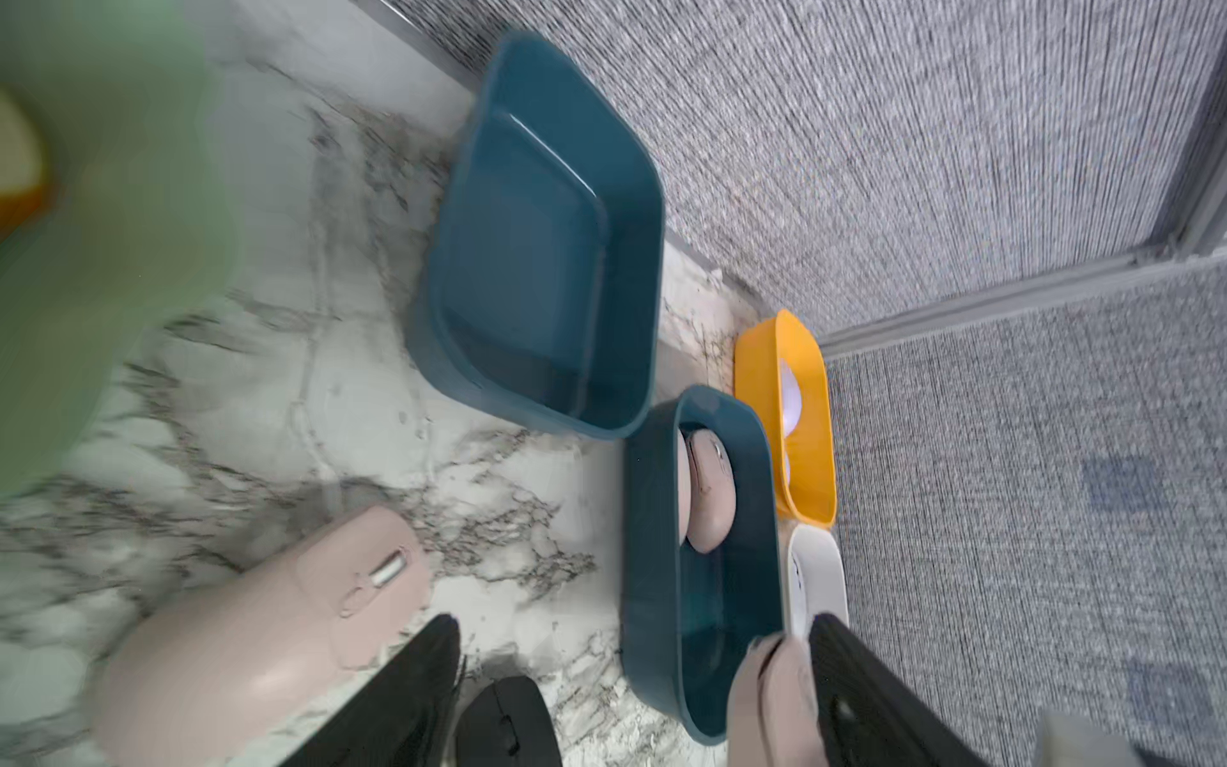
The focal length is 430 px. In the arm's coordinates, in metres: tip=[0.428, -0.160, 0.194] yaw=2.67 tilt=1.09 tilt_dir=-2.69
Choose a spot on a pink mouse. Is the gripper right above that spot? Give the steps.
Pink mouse: at (227, 661)
Going straight down, the gripper lands at: (373, 588)
Offset right in the image: about -0.044 m
Offset up in the image: about -0.020 m
Image right, in the arm's axes = (cos(yaw), sin(yaw)) = (cos(2.67), sin(2.67)) = (-0.891, 0.454)
Image up, in the arm's axes = (-sin(yaw), cos(yaw)) = (-0.454, -0.891)
Move = offset right * image right + offset up * image up = -0.044 * (-0.891, 0.454) + (-0.020) * (-0.454, -0.891) = (0.048, -0.002) m
Goal = tip + move = (0.428, -0.160) + (0.048, -0.002) = (0.476, -0.162) m
Distance to move = sqrt(0.048^2 + (-0.002)^2) = 0.048 m
Lined up (within 0.02 m)? 0.048 >= 0.02, so no
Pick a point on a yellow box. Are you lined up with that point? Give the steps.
Yellow box: at (777, 339)
Going straight down, the gripper lands at: (373, 588)
Offset right in the image: about 0.371 m
Offset up in the image: about 0.219 m
Image right, in the arm's axes = (cos(yaw), sin(yaw)) = (cos(2.67), sin(2.67)) = (-0.891, 0.454)
Image up, in the arm's axes = (-sin(yaw), cos(yaw)) = (-0.454, -0.891)
Move = offset right * image right + offset up * image up = 0.371 * (-0.891, 0.454) + 0.219 * (-0.454, -0.891) = (-0.430, -0.027) m
Goal = tip + move = (0.428, -0.160) + (-0.430, -0.027) = (-0.002, -0.187) m
Distance to move = sqrt((-0.430)^2 + (-0.027)^2) = 0.431 m
Lined up (within 0.02 m)? 0.431 >= 0.02, so no
